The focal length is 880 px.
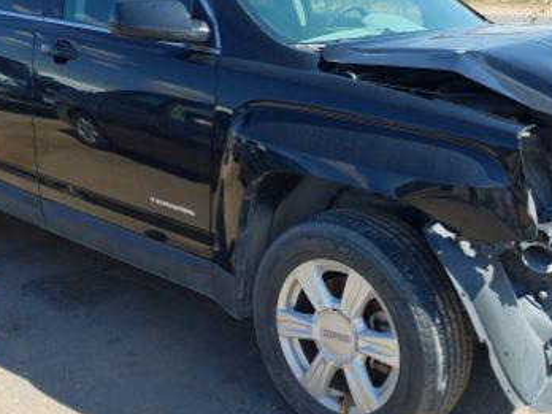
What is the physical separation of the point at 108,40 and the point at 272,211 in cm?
115

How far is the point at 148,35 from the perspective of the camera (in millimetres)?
3496

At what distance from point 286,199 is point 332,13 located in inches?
38.5

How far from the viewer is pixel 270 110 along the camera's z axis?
329 cm

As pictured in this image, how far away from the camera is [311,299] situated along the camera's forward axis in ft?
10.6

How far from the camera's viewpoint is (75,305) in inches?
178

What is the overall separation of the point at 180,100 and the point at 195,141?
0.19m

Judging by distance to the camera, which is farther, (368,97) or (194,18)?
(194,18)

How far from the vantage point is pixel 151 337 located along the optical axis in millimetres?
4163

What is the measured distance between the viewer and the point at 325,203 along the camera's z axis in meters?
3.36

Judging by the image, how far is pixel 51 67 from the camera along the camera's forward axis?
13.6 feet

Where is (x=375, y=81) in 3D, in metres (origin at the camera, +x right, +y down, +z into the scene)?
(0.36, -0.45, 3.15)

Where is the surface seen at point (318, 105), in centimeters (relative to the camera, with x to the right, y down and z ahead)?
(15, -37, 316)

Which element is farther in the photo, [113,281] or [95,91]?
[113,281]

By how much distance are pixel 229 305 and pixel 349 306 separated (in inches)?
26.2

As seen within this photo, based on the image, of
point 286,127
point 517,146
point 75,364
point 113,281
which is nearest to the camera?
point 517,146

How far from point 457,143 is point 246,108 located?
901 mm

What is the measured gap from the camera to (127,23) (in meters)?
3.45

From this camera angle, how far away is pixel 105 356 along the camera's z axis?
3986 mm

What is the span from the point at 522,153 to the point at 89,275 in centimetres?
287

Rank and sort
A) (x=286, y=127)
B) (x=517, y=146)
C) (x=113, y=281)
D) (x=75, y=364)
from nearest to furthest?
(x=517, y=146) < (x=286, y=127) < (x=75, y=364) < (x=113, y=281)

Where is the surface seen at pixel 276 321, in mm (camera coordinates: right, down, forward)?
(4, 429, 3349)

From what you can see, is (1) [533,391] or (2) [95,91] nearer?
(1) [533,391]
